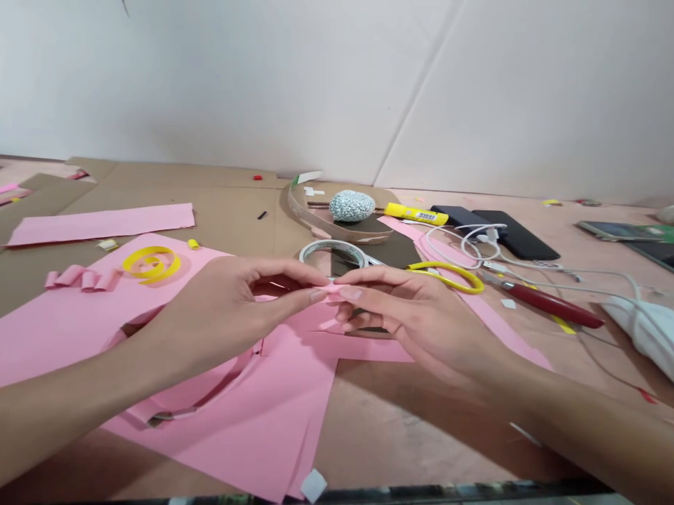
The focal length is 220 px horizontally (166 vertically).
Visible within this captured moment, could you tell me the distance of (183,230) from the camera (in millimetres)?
294

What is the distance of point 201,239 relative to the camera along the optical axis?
0.951 feet

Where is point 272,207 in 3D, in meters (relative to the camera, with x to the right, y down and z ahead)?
(-0.115, -0.105, 0.378)

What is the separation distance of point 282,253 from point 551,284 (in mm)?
421

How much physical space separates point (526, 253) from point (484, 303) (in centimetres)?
19.7

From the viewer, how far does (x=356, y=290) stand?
7.41 inches

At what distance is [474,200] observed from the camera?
60.4cm

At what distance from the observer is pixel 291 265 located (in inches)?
6.45

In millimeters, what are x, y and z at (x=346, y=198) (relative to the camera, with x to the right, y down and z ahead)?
(14, -118, 369)

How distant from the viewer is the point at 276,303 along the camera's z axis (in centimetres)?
15.2

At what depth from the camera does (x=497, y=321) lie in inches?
11.84

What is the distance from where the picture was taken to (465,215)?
0.471 meters

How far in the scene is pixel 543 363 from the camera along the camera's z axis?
0.269 meters

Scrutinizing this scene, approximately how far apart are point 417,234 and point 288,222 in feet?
0.760

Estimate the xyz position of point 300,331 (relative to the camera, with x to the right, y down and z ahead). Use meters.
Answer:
(-0.038, 0.107, 0.224)

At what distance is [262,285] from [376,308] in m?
0.104
